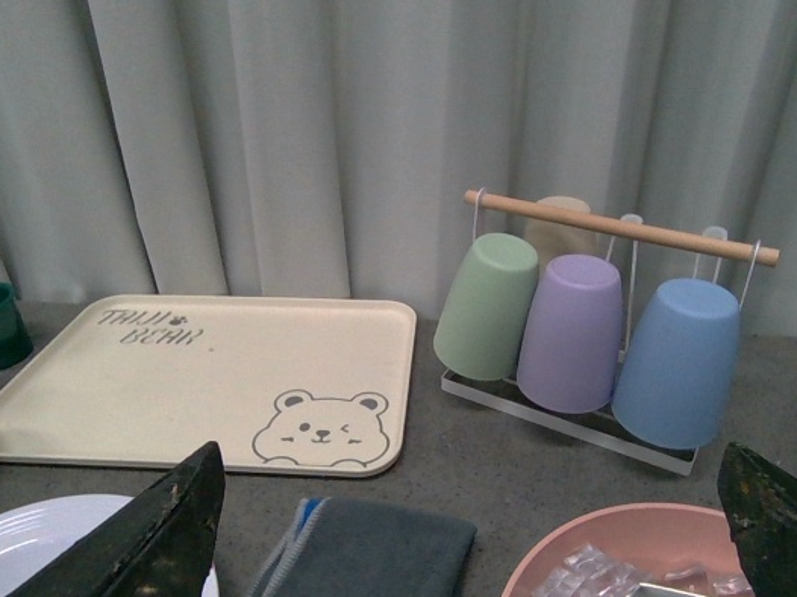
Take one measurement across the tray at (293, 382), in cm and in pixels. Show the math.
True size ≈ 39.0 cm
Edges: (19, 374), (407, 390)
Size in the image = √((407 − 19)² + (390 − 374)²) = 388 px
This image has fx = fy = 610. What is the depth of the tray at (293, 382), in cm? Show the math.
Distance = focal length × true size / size in the image = 610 × 39.0 / 388 = 61.3 cm
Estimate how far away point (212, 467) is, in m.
0.095
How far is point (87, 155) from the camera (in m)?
0.618
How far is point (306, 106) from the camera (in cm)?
57.5
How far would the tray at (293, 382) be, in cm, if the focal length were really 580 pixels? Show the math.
Distance = focal length × true size / size in the image = 580 × 39.0 / 388 = 58.3 cm
